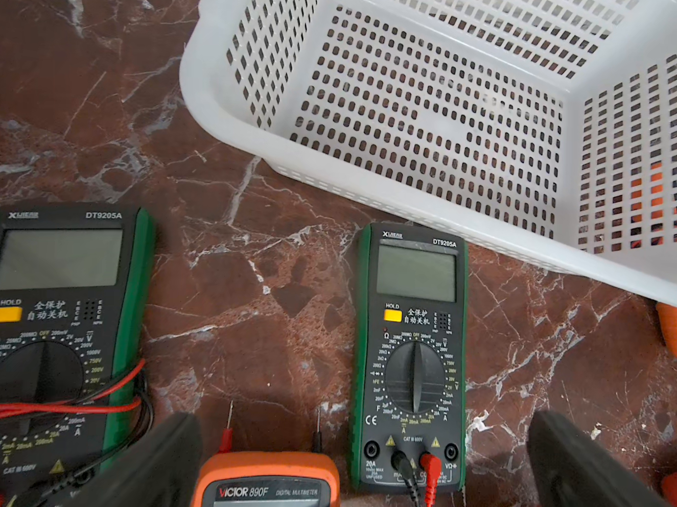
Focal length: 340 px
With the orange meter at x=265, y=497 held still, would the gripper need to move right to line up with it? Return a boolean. False
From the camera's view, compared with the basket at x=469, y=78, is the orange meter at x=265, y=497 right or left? Left
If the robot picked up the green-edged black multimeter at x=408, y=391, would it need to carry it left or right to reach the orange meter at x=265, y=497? Left
